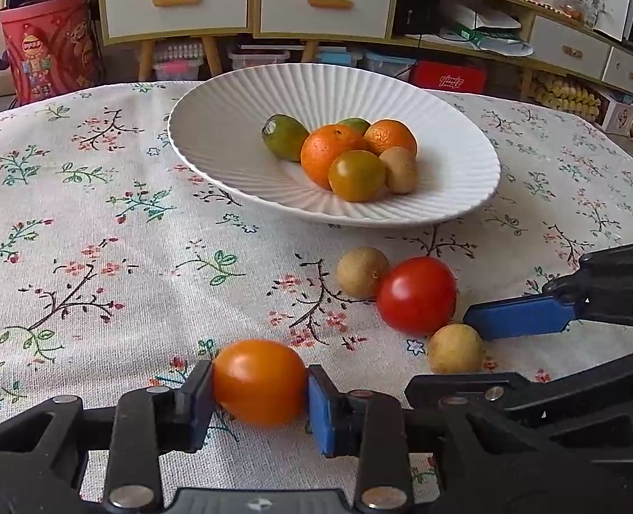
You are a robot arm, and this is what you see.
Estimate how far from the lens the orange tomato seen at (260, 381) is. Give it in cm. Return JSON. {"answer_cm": 13.6}
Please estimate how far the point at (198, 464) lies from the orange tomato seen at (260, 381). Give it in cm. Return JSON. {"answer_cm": 4.1}
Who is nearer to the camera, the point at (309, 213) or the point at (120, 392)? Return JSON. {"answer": "point at (120, 392)"}
